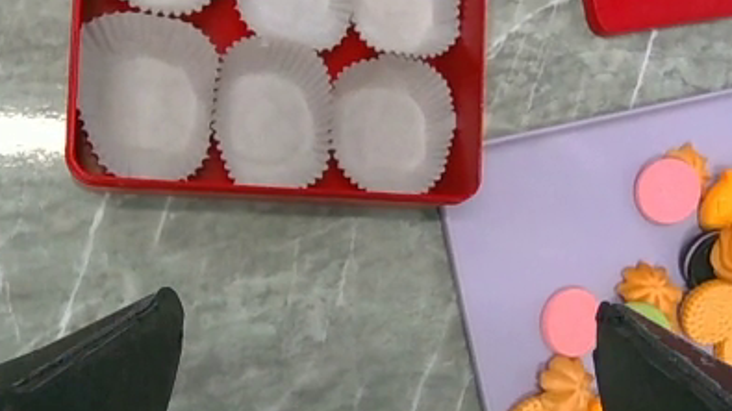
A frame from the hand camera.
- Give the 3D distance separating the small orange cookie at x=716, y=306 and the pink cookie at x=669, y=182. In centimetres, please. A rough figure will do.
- around 9 cm
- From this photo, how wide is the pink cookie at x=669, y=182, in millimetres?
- around 46 mm
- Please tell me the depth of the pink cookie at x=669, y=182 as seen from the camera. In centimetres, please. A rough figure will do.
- around 49 cm
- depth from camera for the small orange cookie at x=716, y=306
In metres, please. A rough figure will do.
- around 0.50 m
